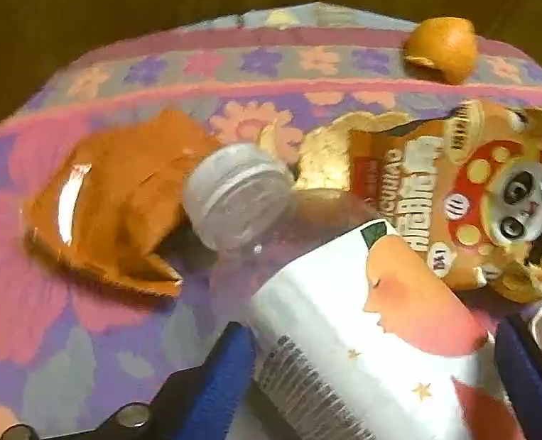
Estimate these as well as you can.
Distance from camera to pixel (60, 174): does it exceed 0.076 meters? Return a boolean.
True
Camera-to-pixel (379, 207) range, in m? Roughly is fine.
0.16
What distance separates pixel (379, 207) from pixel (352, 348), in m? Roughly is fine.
0.07
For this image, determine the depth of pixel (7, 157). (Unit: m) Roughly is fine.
0.22
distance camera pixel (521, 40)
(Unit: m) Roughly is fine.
0.46
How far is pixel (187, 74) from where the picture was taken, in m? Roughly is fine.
0.26
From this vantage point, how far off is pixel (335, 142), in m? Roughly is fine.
0.20
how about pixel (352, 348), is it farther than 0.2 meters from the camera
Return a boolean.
False
